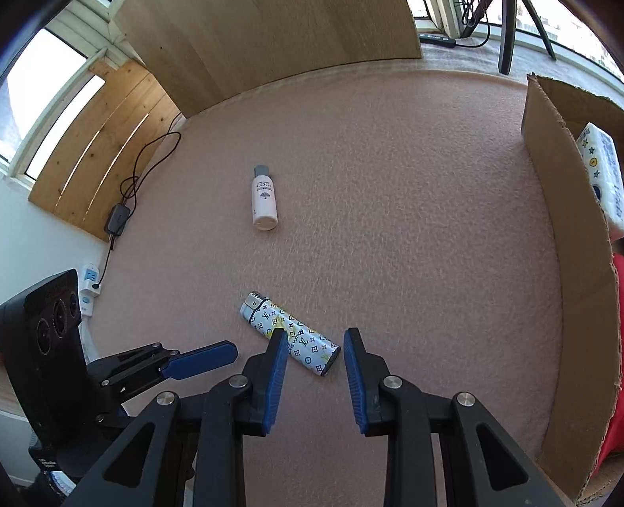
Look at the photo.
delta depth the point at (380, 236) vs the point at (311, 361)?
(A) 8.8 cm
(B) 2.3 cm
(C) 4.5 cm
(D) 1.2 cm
(B) 2.3 cm
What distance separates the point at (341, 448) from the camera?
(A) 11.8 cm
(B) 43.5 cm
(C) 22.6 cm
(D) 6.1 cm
(A) 11.8 cm
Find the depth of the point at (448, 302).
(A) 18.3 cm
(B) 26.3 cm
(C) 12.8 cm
(C) 12.8 cm
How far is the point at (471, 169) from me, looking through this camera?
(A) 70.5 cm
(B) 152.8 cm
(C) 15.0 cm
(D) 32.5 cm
(C) 15.0 cm
